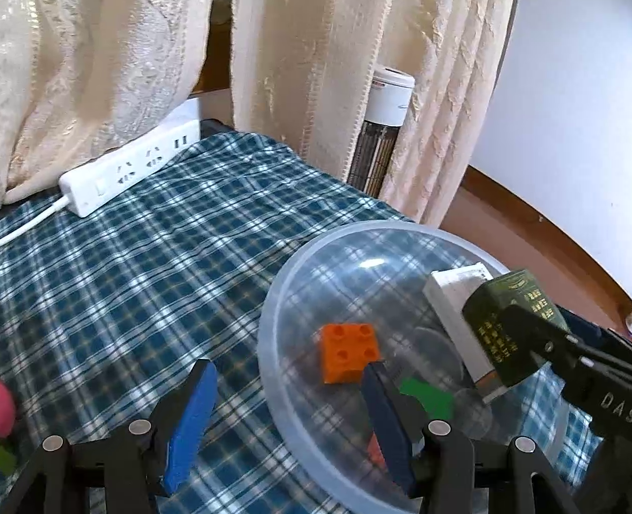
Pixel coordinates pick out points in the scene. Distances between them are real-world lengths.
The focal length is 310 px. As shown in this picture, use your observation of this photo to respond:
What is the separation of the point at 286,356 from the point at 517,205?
2562mm

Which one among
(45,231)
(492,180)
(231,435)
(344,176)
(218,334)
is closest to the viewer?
(231,435)

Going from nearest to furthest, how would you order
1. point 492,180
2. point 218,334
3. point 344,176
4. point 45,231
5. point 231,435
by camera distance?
point 231,435
point 218,334
point 45,231
point 344,176
point 492,180

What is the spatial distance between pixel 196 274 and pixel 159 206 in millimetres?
103

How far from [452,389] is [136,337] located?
8.49 inches

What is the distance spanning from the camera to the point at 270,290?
0.596ft

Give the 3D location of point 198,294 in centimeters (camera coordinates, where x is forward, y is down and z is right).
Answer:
(20.9, 2.6, -8.3)

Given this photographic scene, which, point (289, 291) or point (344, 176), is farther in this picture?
point (344, 176)

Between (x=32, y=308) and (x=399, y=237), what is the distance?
0.310 meters

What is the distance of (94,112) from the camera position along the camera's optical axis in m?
0.230

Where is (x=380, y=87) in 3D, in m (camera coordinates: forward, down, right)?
(0.469, -0.289, 0.114)

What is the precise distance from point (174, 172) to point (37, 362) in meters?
0.254

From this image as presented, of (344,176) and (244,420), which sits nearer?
(244,420)

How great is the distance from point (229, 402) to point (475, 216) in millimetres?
2151

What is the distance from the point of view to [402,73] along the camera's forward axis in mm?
485

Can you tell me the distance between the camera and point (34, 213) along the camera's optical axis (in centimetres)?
24.3

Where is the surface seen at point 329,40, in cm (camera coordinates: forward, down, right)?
(37.2, -31.3, 2.6)

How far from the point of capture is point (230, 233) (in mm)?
261

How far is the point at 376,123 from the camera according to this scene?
0.522 m

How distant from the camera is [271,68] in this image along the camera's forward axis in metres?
0.431

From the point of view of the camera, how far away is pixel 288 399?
0.439 feet

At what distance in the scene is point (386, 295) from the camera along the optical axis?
23.9 centimetres
